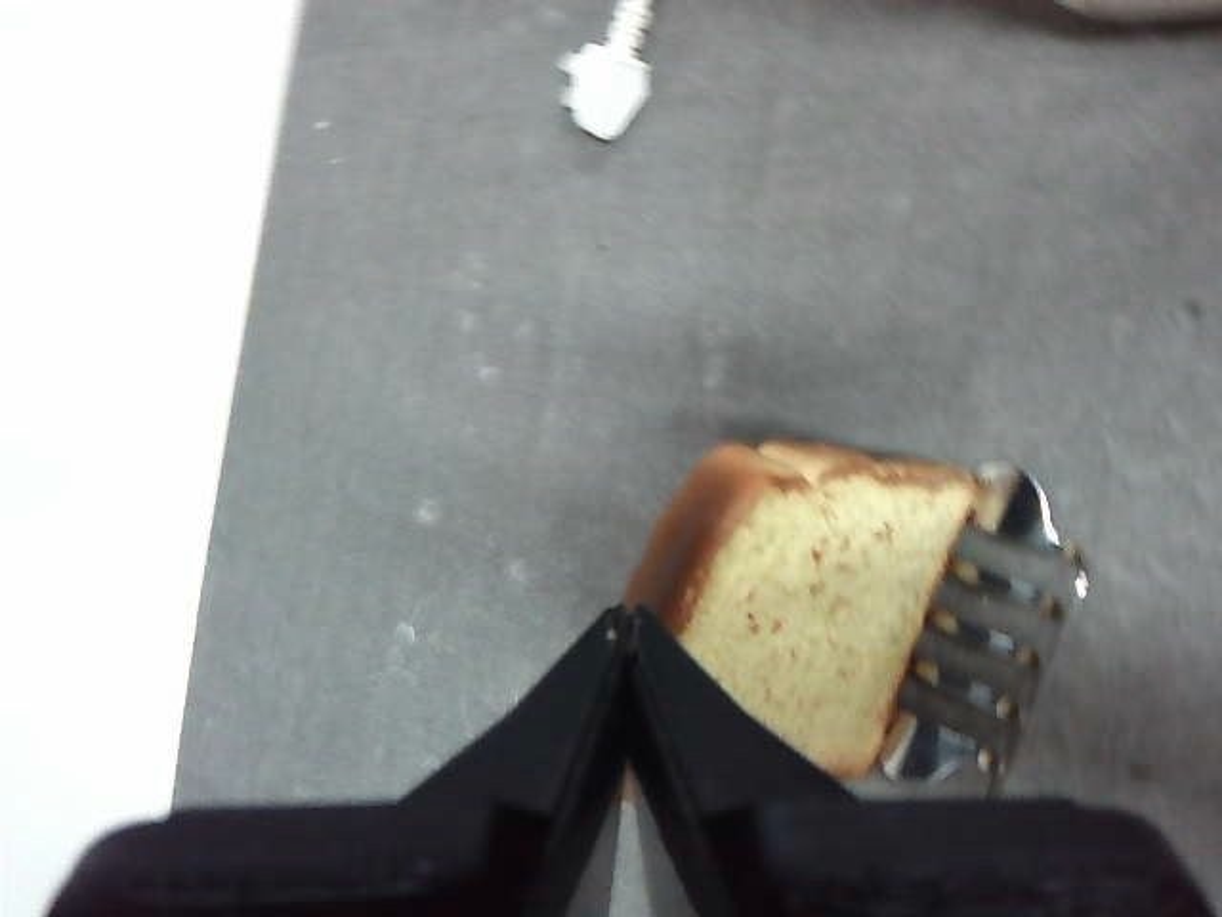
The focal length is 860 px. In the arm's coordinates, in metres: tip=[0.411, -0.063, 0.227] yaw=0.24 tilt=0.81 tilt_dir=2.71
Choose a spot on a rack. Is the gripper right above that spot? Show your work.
Rack: at (974, 652)
Where the gripper would land: (1021, 590)
Gap right in the image ≈ -0.016 m
Gap up in the image ≈ -0.022 m
Image right, in the arm's axes = (cos(yaw), sin(yaw)) = (cos(0.24), sin(0.24)) = (0.971, 0.238)
Image up, in the arm's axes = (-sin(yaw), cos(yaw)) = (-0.238, 0.971)
Move = gap right * image right + gap up * image up = -0.016 * (0.971, 0.238) + (-0.022) * (-0.238, 0.971) = (-0.010, -0.025) m
Target = tip + move = (0.411, -0.063) + (-0.010, -0.025) = (0.401, -0.088) m
Distance to move = sqrt((-0.010)^2 + (-0.025)^2) = 0.027 m
Lined up (within 0.02 m)? 0.027 >= 0.02, so no
